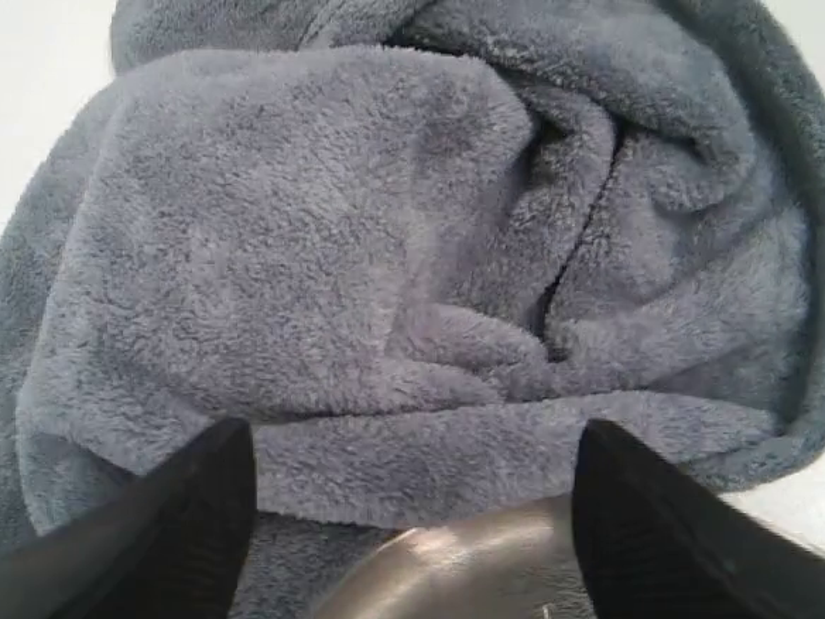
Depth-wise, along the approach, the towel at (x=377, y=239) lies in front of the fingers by 3.6 in.
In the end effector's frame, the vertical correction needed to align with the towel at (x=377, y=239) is 0.9 in up.
